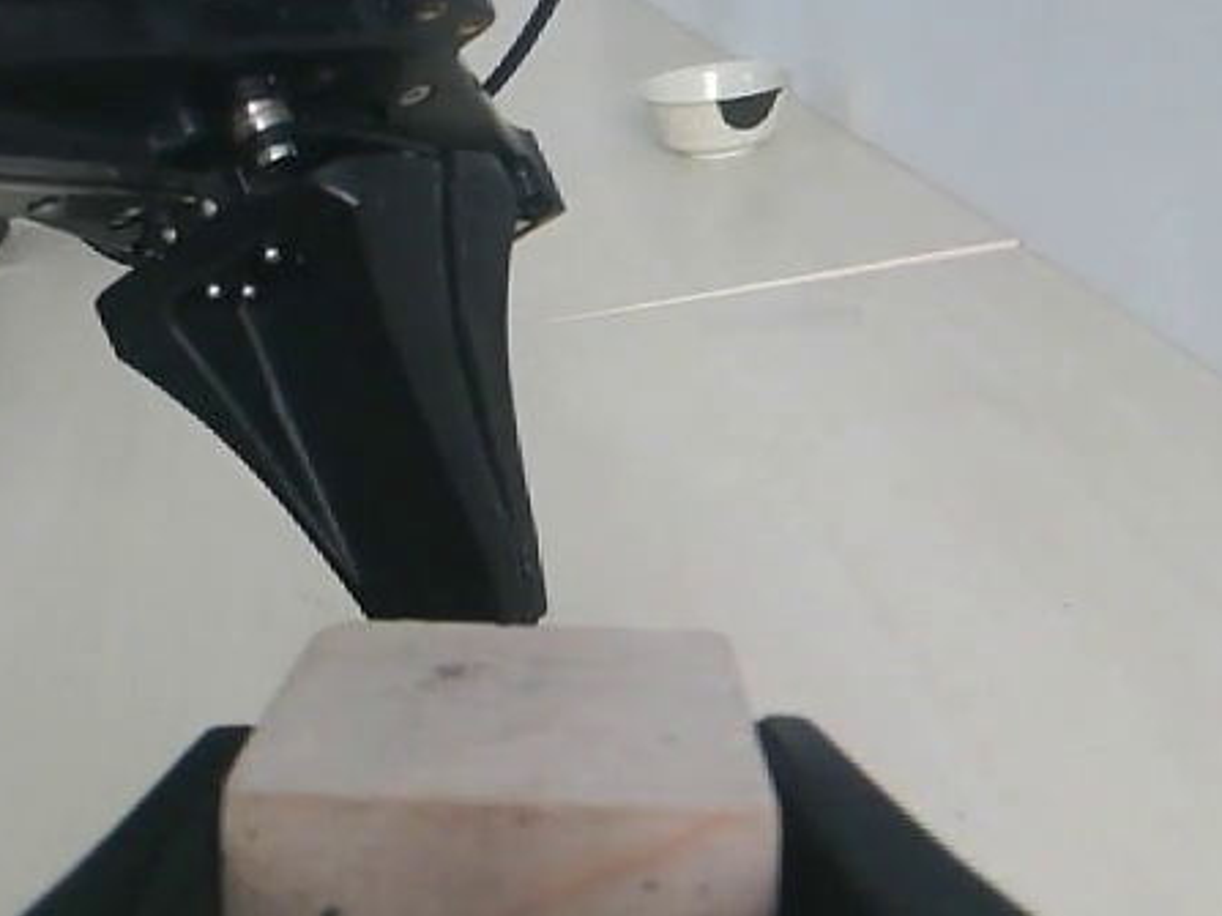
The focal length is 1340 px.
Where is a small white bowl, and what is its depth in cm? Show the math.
Position in the image: (717, 110)
Opposite edges: (657, 121), (778, 99)
Apparent size = sqrt((778 - 657)^2 + (121 - 99)^2) = 123 px
True size ≈ 9.5 cm
Distance = focal length * true size / apparent size = 1340 * 9.5 / 123 = 103.5 cm
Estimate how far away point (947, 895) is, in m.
0.08
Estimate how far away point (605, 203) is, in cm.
100.0
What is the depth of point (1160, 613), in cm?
49.0
